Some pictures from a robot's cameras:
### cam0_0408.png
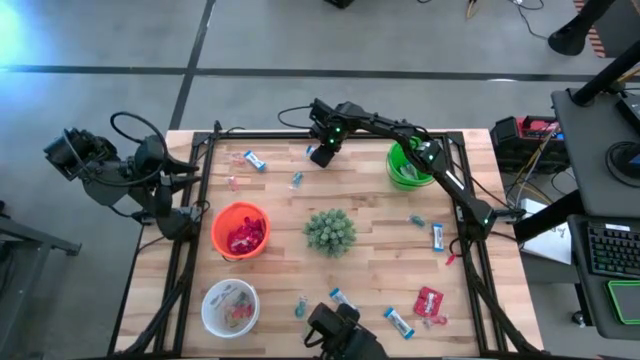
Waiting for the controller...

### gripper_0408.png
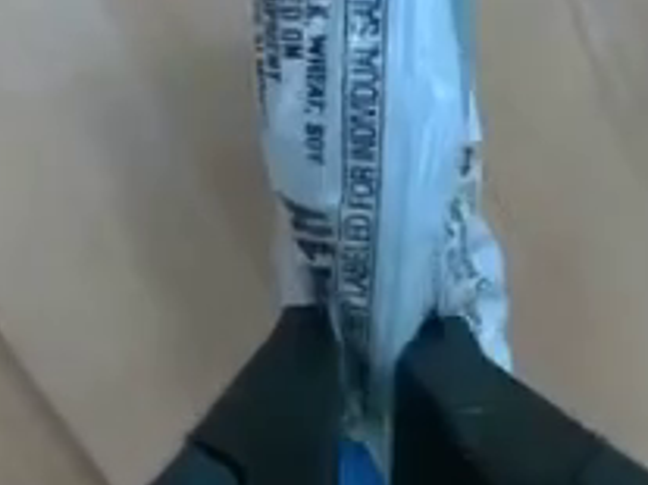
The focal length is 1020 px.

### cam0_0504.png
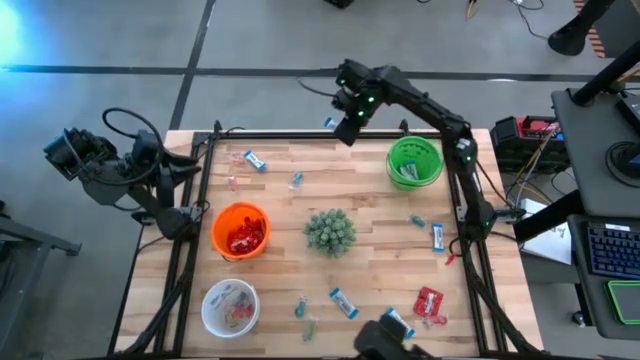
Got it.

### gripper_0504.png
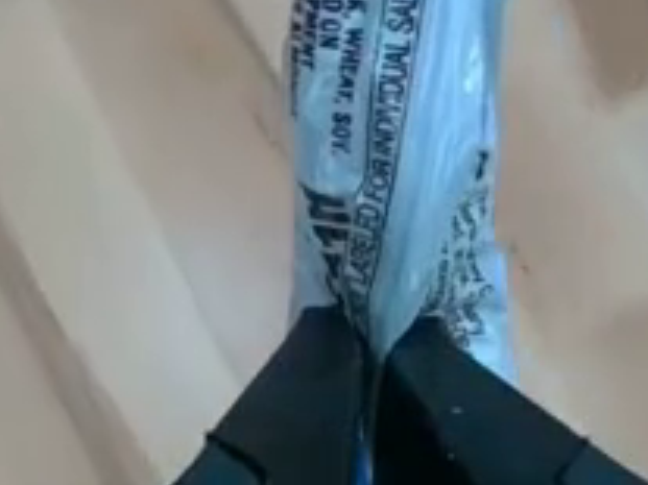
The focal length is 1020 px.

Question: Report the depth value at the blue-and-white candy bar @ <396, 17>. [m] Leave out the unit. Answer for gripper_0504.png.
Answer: 0.101

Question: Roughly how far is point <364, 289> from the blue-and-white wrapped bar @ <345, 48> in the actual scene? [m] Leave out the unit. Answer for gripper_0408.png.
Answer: 0.023

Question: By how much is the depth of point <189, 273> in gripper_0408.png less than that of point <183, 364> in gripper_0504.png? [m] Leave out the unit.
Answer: 0.195

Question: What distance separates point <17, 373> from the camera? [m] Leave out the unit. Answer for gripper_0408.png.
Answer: 0.129

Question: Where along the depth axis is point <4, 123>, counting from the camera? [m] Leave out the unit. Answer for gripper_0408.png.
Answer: 0.124

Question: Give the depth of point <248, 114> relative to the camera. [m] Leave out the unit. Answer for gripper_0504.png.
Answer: 0.311

